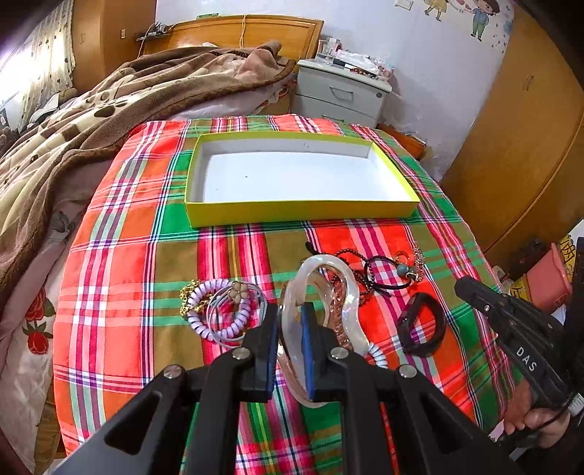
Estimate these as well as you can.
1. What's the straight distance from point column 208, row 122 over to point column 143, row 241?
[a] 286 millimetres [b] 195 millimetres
[a]
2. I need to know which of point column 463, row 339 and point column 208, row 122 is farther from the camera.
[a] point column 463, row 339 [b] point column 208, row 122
[b]
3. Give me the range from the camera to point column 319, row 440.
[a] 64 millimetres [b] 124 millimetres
[b]
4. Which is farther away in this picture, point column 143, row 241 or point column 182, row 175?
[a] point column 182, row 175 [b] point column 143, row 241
[a]
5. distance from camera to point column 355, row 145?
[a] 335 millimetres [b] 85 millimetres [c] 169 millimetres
[a]
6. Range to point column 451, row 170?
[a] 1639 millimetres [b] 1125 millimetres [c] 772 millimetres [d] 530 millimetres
[b]
